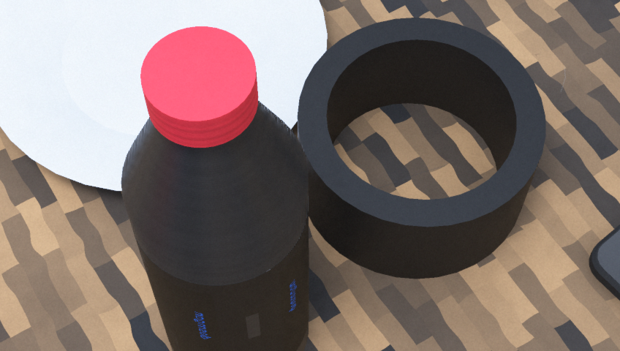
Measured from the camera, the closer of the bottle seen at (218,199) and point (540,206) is the bottle seen at (218,199).
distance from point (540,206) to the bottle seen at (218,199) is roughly 20 cm
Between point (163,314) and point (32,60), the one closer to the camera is point (163,314).
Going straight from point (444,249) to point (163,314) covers 12 cm.
